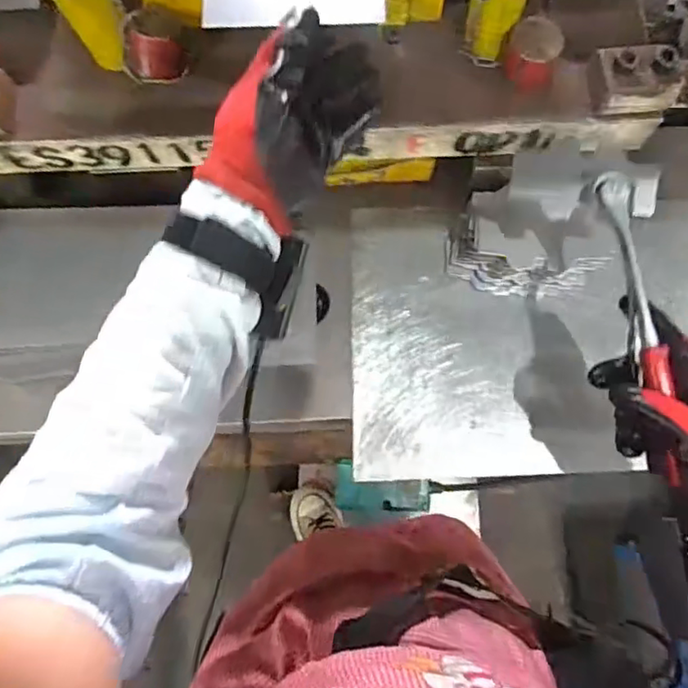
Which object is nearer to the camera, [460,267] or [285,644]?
[285,644]

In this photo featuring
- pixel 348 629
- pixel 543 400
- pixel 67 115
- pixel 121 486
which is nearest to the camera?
pixel 121 486

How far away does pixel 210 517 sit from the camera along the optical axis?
1.313 metres

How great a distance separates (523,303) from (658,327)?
16.2 centimetres

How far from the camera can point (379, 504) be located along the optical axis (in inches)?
49.07

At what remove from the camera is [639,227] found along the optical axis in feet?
1.876

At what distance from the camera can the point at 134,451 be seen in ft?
1.039

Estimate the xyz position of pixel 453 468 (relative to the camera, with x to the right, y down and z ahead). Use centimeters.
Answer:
(10.0, 11.2, 54.6)

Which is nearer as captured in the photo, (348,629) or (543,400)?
(348,629)

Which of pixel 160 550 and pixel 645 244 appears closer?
pixel 160 550

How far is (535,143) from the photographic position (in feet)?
1.589

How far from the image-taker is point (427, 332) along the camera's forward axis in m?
0.567

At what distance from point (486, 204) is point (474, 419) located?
196 mm

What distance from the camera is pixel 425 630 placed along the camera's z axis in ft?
1.376

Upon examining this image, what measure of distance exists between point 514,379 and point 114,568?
1.240 feet

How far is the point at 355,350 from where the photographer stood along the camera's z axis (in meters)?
0.566

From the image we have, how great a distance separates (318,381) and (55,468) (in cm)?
28.4

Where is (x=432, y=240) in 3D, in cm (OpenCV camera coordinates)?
(8.6, -10.0, 56.6)

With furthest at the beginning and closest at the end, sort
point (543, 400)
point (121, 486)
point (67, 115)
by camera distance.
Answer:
point (543, 400) > point (67, 115) > point (121, 486)

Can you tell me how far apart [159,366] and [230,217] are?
0.089m

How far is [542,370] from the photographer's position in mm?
548

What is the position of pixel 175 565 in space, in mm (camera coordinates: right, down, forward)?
(-88, 116, 332)

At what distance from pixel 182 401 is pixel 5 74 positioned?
321mm
